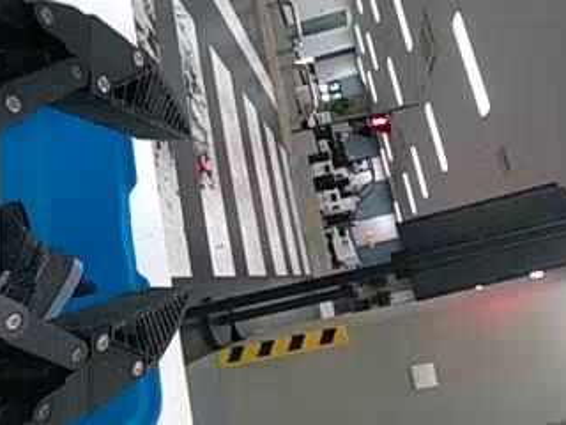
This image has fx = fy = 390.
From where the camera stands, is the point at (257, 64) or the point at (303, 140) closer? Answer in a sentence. The point at (257, 64) is the nearer one.
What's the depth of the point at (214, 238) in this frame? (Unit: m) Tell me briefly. About 2.77m from the camera.
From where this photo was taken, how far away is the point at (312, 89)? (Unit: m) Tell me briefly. Approximately 7.97m.
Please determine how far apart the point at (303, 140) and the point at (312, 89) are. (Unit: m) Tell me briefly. About 1.49m.
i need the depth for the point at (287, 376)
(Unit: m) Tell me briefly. Around 2.25m.
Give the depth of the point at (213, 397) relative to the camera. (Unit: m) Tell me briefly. Looks like 2.18m.
